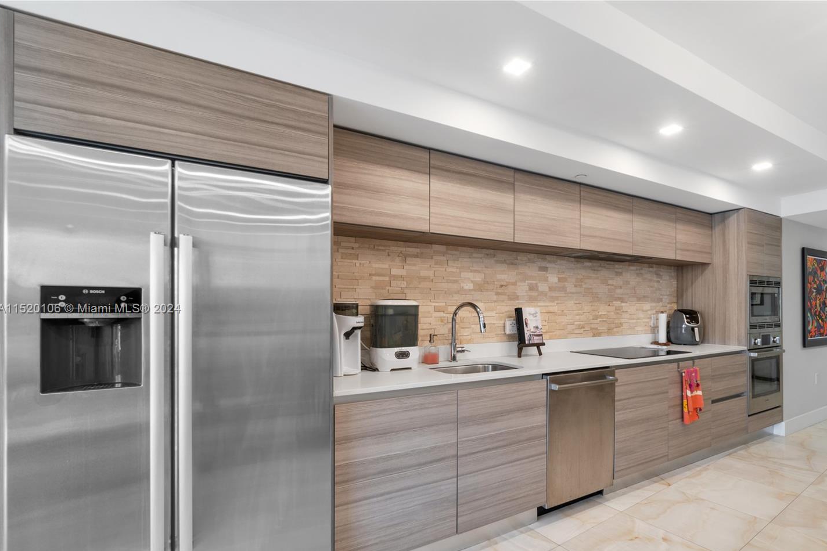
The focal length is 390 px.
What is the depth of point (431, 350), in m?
2.52
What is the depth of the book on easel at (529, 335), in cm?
292.8
